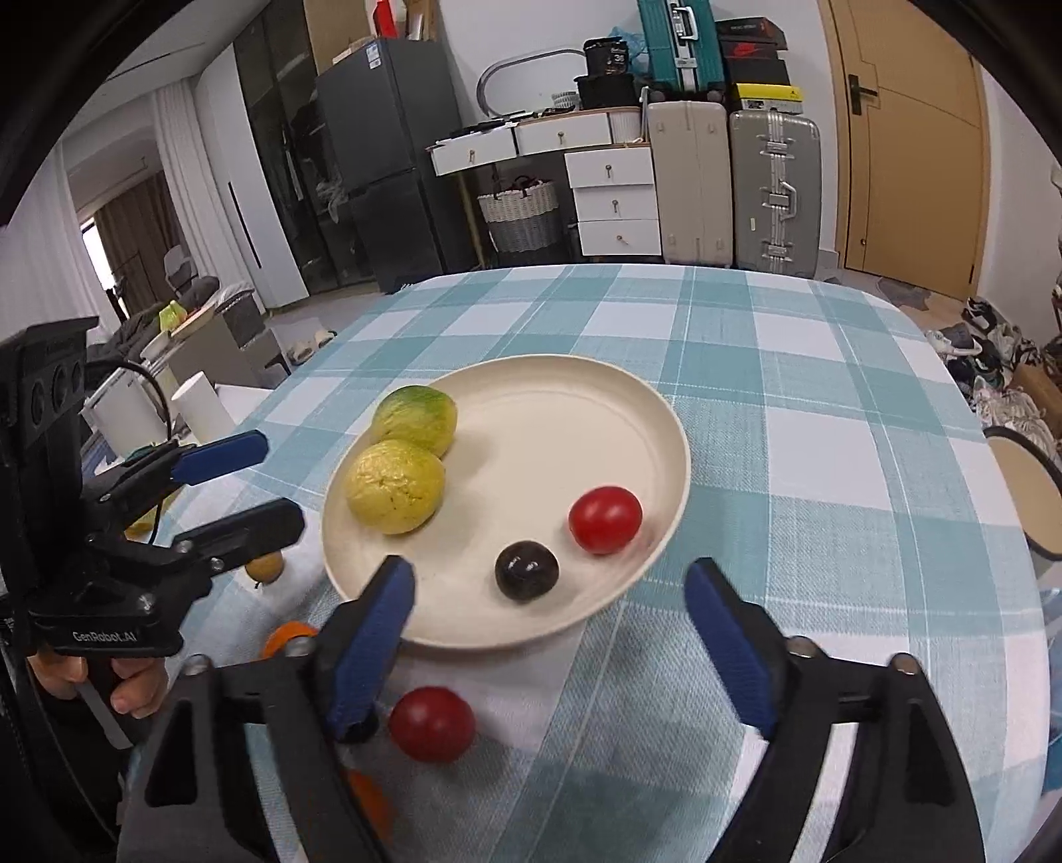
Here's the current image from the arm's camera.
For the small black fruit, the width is 1 inch.
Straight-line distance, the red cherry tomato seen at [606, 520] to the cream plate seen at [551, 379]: 5 inches.
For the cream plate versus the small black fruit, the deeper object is the cream plate.
